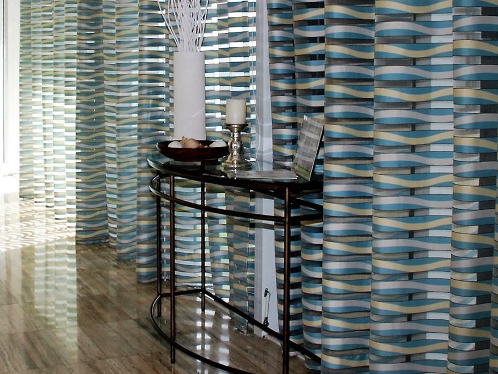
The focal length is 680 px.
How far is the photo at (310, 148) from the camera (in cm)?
258.7
